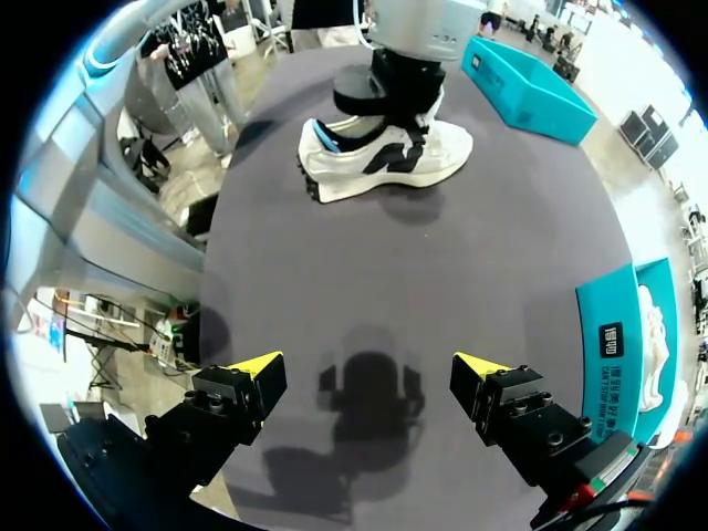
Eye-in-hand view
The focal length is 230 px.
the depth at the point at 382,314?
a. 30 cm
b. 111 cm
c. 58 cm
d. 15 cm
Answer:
a. 30 cm
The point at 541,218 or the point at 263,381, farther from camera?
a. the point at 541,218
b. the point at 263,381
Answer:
a. the point at 541,218
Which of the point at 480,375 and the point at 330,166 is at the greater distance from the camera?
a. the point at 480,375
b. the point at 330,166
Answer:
b. the point at 330,166
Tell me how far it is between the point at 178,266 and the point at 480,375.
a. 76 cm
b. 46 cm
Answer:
a. 76 cm
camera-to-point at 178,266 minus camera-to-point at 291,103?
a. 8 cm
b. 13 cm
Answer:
a. 8 cm
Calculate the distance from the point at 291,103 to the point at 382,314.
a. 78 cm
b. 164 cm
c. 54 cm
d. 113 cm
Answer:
c. 54 cm
